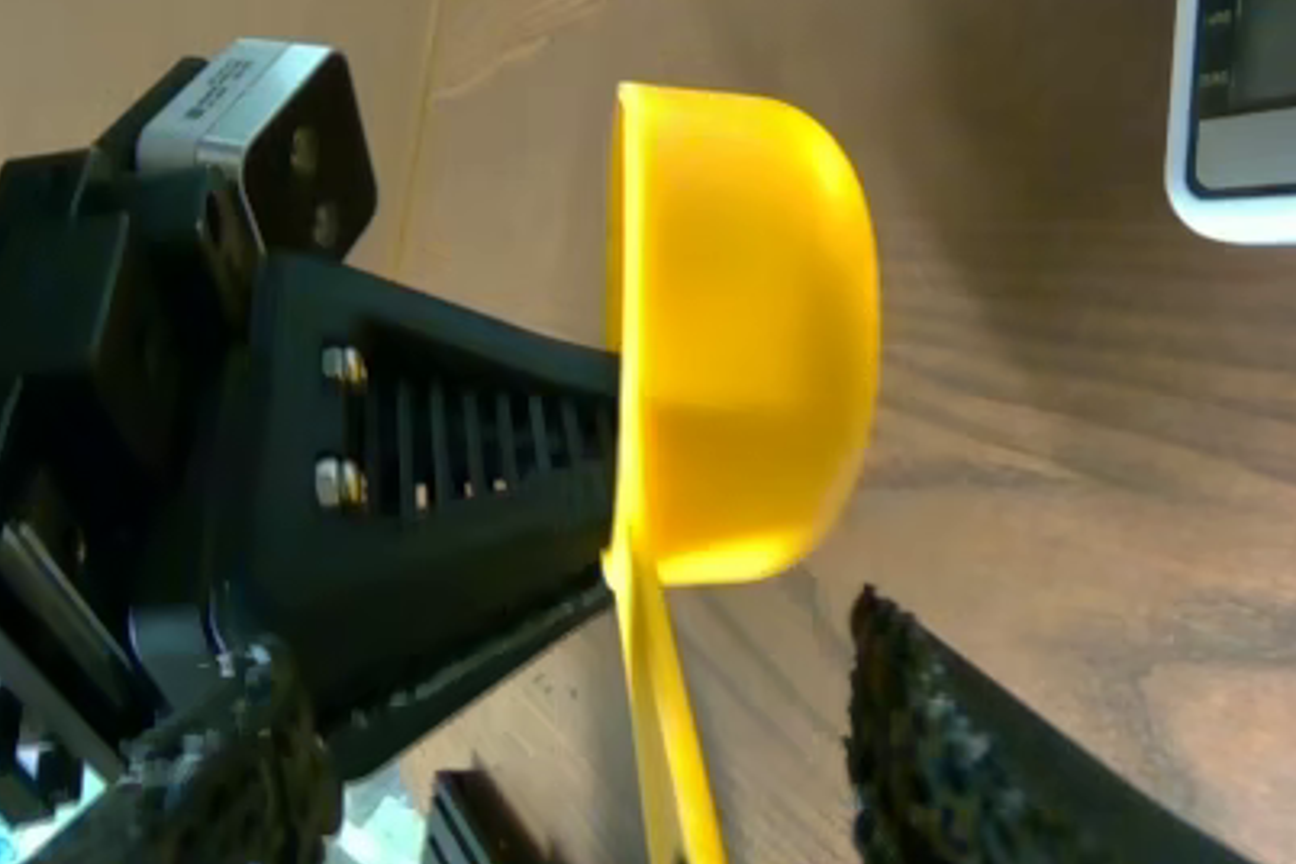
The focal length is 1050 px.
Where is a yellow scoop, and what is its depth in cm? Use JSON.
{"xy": [743, 246], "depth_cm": 11.2}
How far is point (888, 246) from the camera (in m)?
0.287
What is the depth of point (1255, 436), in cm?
18.4
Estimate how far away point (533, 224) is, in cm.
56.3
